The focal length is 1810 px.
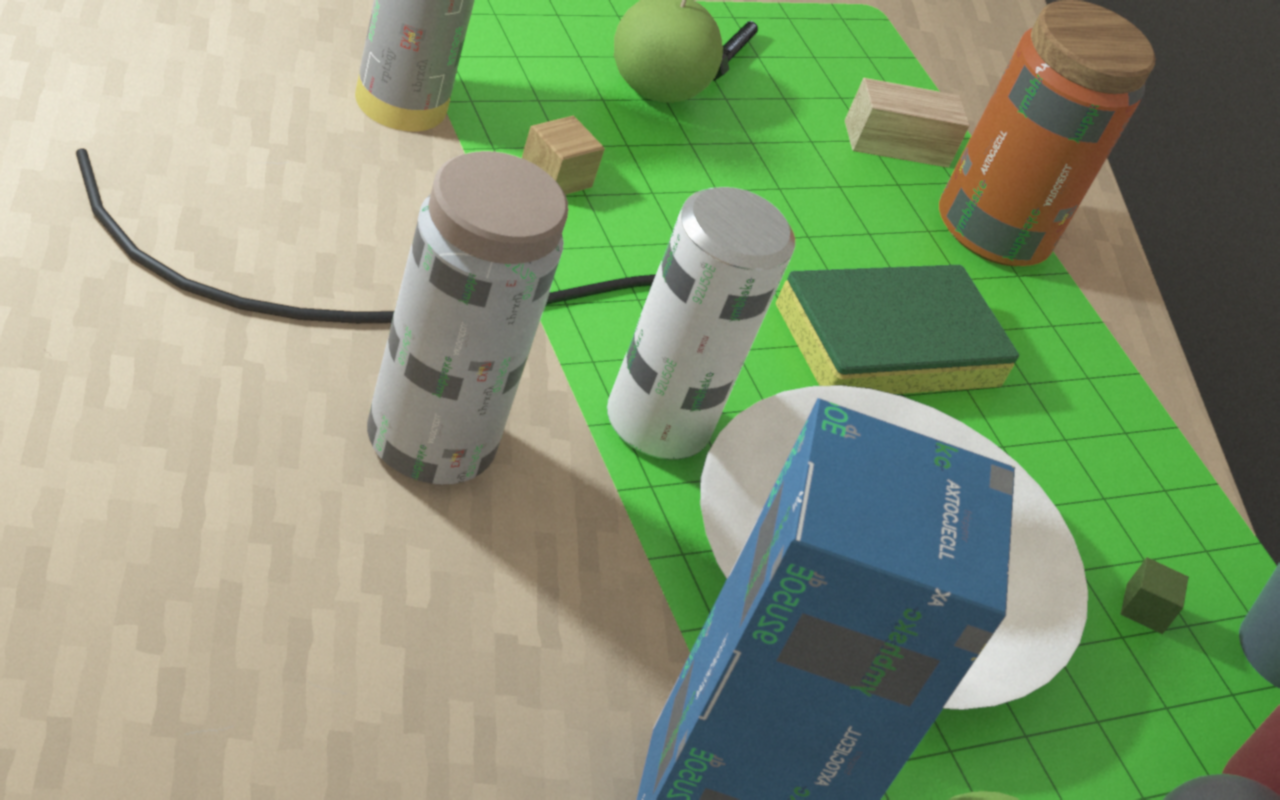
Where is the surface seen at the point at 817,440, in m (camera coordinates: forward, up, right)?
(0.608, -0.014, 0.059)

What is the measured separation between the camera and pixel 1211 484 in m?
0.98

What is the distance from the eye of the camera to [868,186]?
1.08 metres

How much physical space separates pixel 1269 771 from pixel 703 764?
28.3 centimetres

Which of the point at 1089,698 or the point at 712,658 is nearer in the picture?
the point at 712,658

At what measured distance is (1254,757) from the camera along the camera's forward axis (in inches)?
31.61

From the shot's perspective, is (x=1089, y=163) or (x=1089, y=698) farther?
(x=1089, y=163)

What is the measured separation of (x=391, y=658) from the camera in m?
0.75

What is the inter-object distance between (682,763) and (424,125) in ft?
1.51

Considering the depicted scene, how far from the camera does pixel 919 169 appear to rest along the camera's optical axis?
110.7 centimetres

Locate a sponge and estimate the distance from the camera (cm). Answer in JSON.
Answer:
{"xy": [896, 329], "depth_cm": 95.3}

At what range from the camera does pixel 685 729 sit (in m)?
0.66

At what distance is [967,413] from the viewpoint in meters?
0.96

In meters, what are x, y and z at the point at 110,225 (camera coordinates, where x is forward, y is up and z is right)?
(0.874, 0.084, -0.255)

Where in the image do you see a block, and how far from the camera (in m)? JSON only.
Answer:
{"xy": [906, 123], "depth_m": 1.088}

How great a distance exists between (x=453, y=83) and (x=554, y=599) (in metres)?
0.33

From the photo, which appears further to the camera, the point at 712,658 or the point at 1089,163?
the point at 1089,163

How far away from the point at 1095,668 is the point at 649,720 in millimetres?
231

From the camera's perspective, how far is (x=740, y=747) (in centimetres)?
64.8
